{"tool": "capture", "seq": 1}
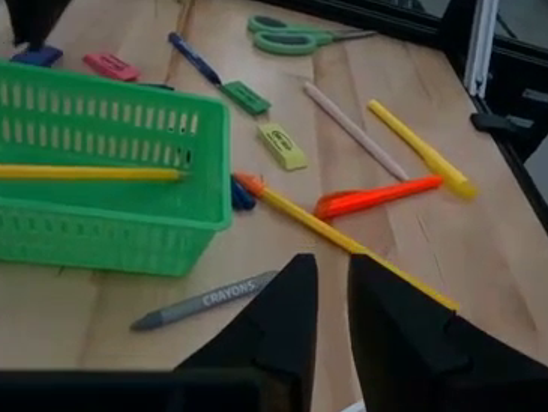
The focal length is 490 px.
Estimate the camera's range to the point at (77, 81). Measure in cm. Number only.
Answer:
28.7
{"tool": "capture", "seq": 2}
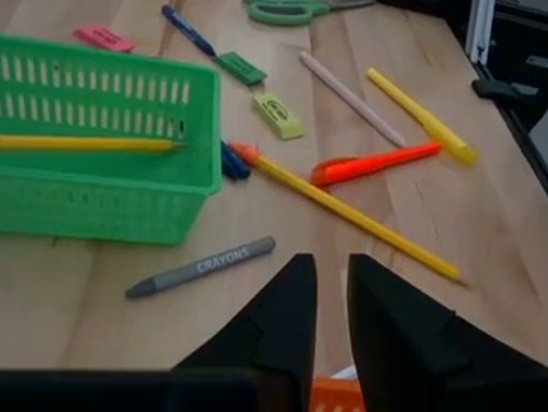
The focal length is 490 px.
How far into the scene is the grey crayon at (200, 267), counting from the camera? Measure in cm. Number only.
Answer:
26.2
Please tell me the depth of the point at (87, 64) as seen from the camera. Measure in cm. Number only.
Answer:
29.0
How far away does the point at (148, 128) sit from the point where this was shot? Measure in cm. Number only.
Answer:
31.6
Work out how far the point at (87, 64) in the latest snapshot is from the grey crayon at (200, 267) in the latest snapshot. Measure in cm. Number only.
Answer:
13.9
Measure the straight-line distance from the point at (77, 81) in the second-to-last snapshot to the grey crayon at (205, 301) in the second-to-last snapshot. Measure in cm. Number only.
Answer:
14.8
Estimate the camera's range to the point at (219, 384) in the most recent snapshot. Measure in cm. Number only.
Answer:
3.5
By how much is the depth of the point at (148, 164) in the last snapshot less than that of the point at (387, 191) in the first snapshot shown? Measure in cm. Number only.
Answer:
5.7
